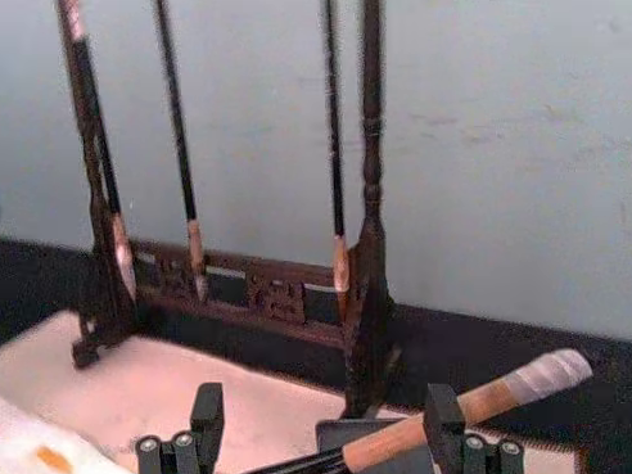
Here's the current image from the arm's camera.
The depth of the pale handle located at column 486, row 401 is 22 cm.
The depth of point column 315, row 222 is 53 cm.
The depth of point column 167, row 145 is 58 cm.
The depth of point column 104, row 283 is 44 cm.
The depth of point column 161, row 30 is 32 cm.
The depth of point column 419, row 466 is 25 cm.
